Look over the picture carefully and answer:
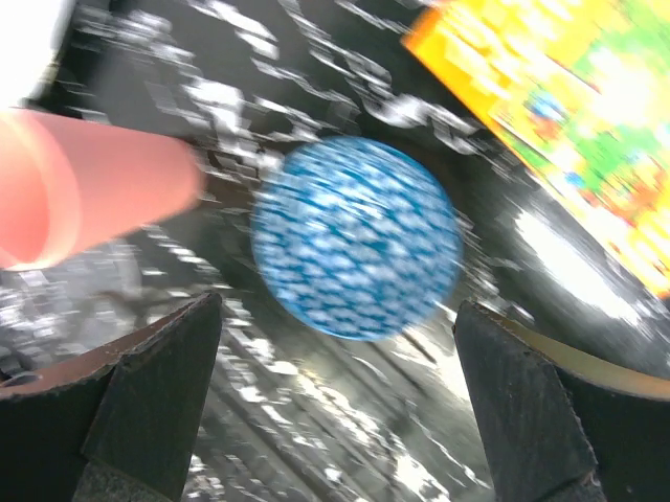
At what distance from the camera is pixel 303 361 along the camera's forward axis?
0.334m

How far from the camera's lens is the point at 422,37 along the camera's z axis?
226 millimetres

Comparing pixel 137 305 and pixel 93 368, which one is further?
pixel 137 305

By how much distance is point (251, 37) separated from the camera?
11.00 inches

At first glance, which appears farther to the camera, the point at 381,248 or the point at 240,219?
the point at 240,219

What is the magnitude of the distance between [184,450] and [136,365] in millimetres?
41

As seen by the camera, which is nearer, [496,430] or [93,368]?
[93,368]

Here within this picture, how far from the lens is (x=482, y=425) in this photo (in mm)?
121

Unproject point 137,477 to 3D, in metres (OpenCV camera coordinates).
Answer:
(-0.045, 0.049, 0.090)

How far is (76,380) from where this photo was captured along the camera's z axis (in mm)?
76

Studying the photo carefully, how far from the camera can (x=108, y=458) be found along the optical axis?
79mm

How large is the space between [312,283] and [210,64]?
0.577 feet

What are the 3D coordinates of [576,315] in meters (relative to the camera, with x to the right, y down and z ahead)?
(0.152, 0.038, 0.260)

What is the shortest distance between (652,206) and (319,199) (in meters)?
0.184

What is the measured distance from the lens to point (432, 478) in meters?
0.325

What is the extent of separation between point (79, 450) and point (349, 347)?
0.257 meters

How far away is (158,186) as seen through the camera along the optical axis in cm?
27.8
